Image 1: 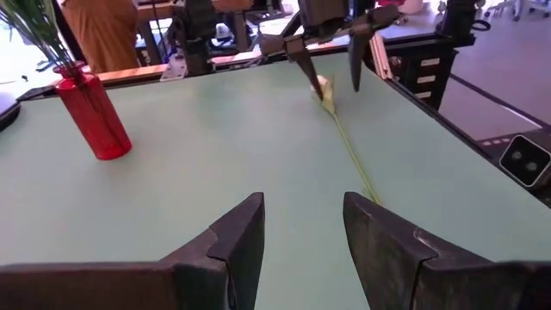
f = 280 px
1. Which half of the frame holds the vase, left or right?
left
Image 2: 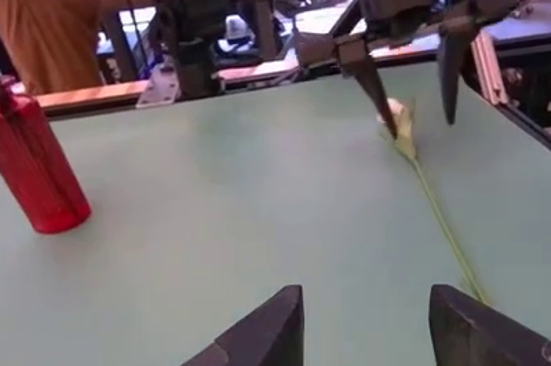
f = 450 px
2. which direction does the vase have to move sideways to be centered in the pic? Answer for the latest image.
right
